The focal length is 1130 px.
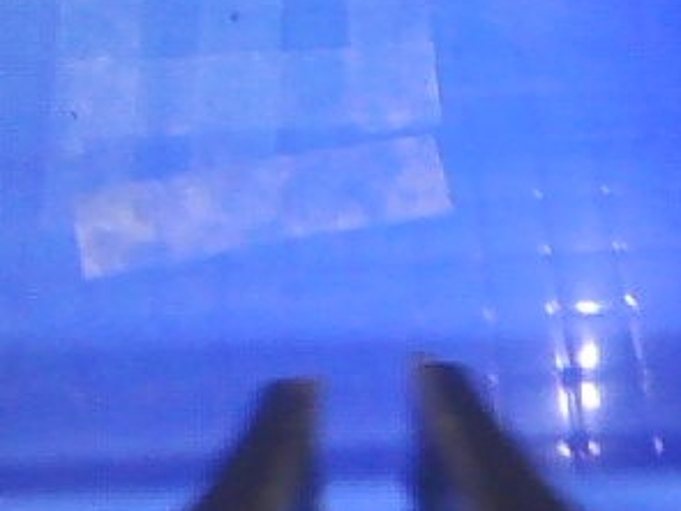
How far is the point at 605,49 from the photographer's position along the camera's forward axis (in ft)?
1.347

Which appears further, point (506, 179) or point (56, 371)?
point (506, 179)

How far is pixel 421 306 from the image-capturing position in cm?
38.6

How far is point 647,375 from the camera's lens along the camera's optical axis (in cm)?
37.4

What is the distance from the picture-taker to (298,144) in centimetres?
40.6

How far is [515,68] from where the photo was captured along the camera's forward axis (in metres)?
0.410

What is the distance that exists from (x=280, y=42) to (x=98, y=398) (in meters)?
0.142

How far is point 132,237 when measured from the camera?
1.280 feet

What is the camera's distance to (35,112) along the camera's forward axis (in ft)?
1.321

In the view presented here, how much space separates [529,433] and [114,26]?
0.675 ft

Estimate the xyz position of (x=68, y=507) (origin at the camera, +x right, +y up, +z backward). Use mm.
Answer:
(-44, -41, -191)

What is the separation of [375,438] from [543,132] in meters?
0.123

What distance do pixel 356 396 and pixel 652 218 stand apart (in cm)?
11.9

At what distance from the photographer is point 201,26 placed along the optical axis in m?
0.414

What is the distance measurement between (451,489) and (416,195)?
310 mm

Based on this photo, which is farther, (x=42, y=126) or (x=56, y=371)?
(x=42, y=126)

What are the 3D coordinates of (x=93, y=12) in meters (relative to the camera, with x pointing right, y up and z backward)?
(-0.092, 0.090, -0.415)

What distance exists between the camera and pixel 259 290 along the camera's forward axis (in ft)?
1.266

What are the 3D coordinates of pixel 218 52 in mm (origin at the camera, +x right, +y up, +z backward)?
(-45, 74, -411)
